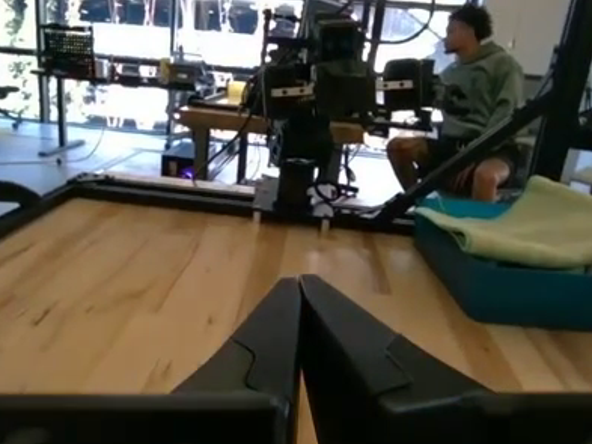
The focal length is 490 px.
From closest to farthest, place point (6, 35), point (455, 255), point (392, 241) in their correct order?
point (455, 255) → point (392, 241) → point (6, 35)

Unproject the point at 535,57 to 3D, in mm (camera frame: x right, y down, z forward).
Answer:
(1877, -1299, 3995)

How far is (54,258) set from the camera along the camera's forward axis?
0.556 meters

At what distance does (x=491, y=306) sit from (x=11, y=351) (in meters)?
0.459

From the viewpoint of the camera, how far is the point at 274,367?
65mm

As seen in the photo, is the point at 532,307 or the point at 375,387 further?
the point at 532,307

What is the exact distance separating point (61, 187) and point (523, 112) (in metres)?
0.715

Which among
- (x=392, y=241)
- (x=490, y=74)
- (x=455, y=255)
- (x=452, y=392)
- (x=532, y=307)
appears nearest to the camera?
(x=452, y=392)

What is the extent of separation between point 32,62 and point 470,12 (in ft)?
12.550

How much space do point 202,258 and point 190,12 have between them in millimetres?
4096

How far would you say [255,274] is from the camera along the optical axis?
0.575m

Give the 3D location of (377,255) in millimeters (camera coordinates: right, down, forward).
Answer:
(108, 45, 677)

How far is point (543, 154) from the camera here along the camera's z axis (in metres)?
0.742

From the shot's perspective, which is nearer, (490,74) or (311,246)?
(311,246)

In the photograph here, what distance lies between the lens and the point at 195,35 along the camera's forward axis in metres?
4.204

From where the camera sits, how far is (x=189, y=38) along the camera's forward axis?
4.212 meters

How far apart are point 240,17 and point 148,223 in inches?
153.90

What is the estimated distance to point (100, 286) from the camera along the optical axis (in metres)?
0.502

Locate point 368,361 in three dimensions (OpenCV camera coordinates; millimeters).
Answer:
(10, 19, 68)

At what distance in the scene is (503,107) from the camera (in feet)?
7.637

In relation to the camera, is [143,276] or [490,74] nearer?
[143,276]

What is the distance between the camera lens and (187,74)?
413.3cm

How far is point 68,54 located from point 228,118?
9.741ft
